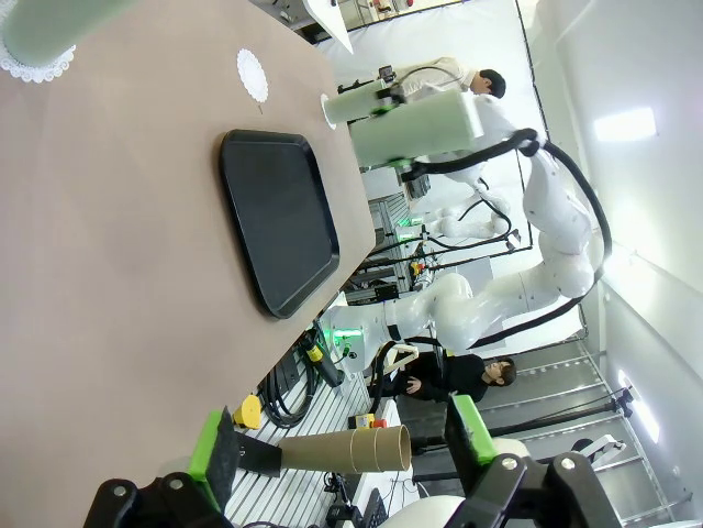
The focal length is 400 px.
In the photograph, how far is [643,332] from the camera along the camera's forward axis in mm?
2847

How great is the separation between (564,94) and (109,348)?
13.802 ft

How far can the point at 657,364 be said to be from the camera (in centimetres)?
265.0

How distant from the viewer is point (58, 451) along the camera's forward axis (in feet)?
0.628

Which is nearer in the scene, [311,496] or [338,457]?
[338,457]

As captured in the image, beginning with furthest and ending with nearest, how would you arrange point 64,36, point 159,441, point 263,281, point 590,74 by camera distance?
point 590,74
point 263,281
point 159,441
point 64,36

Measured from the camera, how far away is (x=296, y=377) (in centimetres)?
82.7

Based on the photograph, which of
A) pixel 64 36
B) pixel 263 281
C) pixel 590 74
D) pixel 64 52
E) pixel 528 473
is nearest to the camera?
pixel 528 473

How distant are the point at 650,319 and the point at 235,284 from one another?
3546mm

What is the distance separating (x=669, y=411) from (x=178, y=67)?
389.2 centimetres

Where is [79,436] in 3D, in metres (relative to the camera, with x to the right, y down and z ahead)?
(-0.180, 0.111, 0.212)

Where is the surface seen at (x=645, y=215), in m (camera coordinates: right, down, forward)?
(2.427, -0.462, 2.563)

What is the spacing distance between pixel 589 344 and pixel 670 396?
1313mm

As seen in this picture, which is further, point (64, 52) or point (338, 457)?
point (338, 457)

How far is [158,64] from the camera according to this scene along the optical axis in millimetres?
362

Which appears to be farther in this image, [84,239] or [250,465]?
[250,465]

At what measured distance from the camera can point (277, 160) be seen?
2.076 feet

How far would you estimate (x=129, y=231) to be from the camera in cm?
30.3

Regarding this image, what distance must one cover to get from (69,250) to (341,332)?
77.3cm

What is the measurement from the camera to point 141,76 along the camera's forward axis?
33.2 cm

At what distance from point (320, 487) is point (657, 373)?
3.358 meters

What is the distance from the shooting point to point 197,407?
13.37 inches

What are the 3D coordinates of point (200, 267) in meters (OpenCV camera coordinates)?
(-0.149, -0.005, 0.395)
